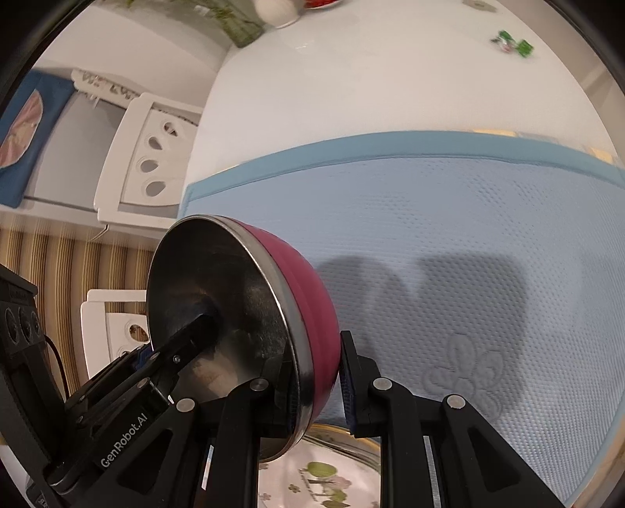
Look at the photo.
Query: I'd like the distance from the camera to the point at x=254, y=240. Roughly is fine.
Result: Approximately 9 centimetres.
Query: What distance is the point at x=310, y=361 from the camera at? Roughly is fine.
Result: Approximately 8 centimetres.
Query: From the viewpoint of this shot, is the point at x=448, y=226 under 50 centimetres away?
Result: Yes.
Query: Under 10 centimetres from the camera, the point at x=354, y=145?
Result: No.
